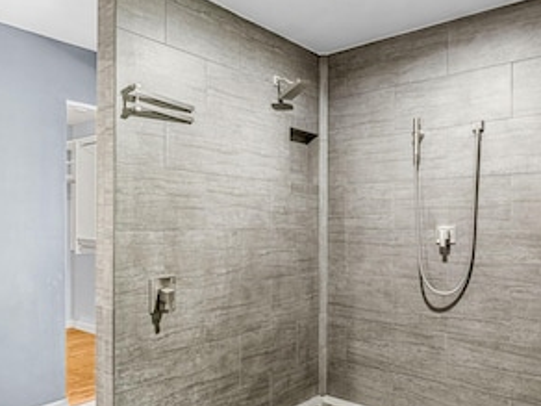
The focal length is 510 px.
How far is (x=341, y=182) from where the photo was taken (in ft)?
12.2

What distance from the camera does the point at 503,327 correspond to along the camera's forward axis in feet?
10.2

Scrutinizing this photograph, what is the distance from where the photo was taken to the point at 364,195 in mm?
3608

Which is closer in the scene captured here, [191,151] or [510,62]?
[191,151]

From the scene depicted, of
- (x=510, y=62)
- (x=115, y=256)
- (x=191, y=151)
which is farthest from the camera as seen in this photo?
(x=510, y=62)

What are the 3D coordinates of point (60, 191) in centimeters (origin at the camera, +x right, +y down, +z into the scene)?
(-141, -8, 319)

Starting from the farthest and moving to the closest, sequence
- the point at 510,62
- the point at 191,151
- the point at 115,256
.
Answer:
1. the point at 510,62
2. the point at 191,151
3. the point at 115,256

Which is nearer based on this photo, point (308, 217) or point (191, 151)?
point (191, 151)

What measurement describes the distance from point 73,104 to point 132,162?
1334mm

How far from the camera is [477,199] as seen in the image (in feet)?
10.5

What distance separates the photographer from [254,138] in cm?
315

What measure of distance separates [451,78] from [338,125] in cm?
74

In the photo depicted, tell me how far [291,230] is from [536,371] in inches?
58.6

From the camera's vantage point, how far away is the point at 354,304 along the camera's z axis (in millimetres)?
3614

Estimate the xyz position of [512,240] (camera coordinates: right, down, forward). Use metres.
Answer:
(1.25, 0.21, 3.11)

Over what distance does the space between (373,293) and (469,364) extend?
0.66 meters

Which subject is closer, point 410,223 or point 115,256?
point 115,256

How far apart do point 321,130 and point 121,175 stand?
1.85m

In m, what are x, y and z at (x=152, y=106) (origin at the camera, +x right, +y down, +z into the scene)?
(-0.58, -0.46, 2.41)

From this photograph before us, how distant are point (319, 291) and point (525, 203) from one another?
52.3 inches

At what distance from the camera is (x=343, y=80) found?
3738 millimetres

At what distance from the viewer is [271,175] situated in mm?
3285

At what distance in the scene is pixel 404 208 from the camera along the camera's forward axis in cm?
344
